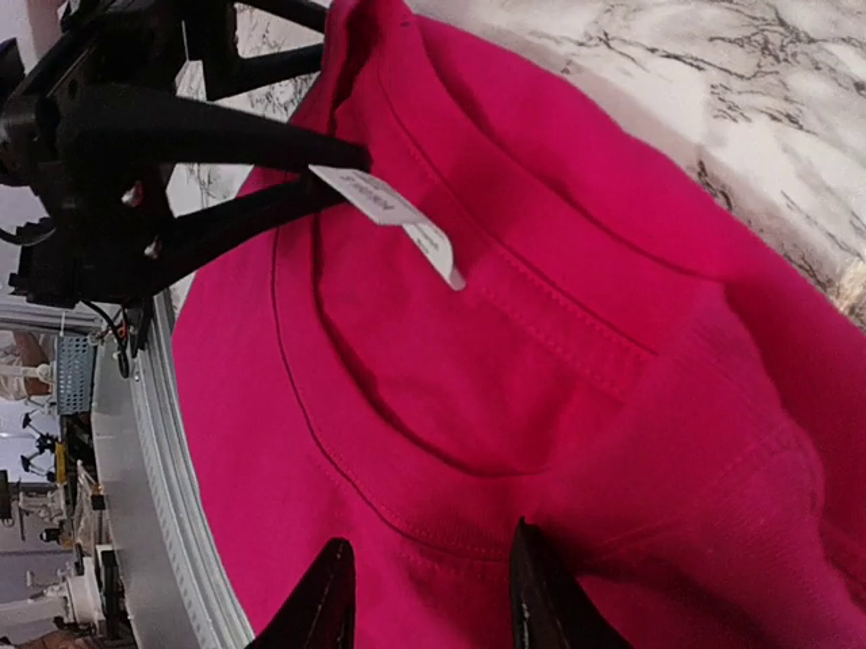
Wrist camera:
1. Is more or less of the red cloth near <632, 384> found on the photo's right half than on its left half?
Options: less | more
more
2. If this photo were printed as a transparency, would the red cloth near <632, 384> appear on the left or right when viewed face-up?
Options: right | left
right
